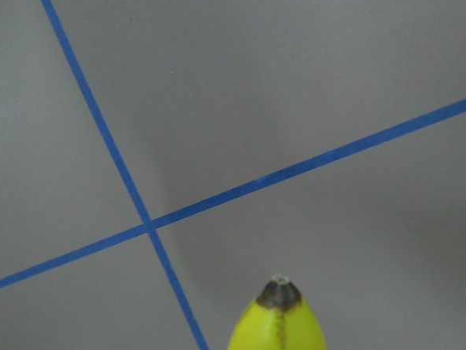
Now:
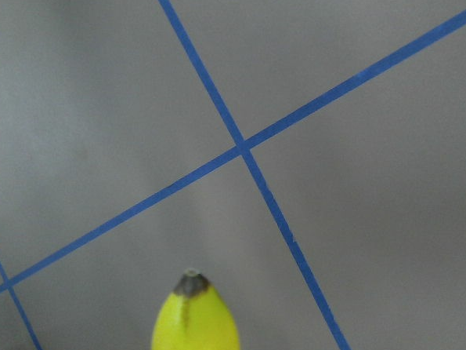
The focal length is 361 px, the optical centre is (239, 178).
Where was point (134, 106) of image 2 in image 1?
[41, 169]
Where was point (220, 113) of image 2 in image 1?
[129, 191]
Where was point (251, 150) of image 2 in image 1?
[157, 230]
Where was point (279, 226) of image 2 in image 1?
[180, 303]
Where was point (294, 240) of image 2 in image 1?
[192, 317]
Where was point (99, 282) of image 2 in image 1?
[1, 332]
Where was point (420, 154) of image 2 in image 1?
[307, 258]
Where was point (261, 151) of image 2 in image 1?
[166, 233]
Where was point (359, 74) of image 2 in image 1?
[259, 179]
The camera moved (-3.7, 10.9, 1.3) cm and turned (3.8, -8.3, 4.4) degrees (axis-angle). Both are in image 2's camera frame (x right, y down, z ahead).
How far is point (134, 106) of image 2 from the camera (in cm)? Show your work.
In image 1: (41, 169)
Lens distortion: small
Without the rotation = (41, 169) rotated by (-3.8, 8.3, -4.4) degrees = (105, 205)
Disparity in y = 205 - 106 = 99 px
Pixels from centre = 205 - 178 = 27 px
Depth = (focal length * move down - pixels from centre * move ahead) / disparity = (361 * 10.9 - 27 * 1.3) / 99 = (3934.9 - 35.1) / 99 = 3899.8 / 99 = 39.4 cm
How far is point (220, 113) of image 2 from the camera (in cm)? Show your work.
In image 1: (129, 191)
Lens distortion: small
Without the rotation = (129, 191) rotated by (-3.8, 8.3, -4.4) degrees = (186, 220)
Disparity in y = 220 - 113 = 107 px
Pixels from centre = 220 - 178 = 42 px
Depth = (focal length * move down - pixels from centre * move ahead) / disparity = (361 * 10.9 - 42 * 1.3) / 107 = (3934.9 - 54.6) / 107 = 3880.3 / 107 = 36.3 cm
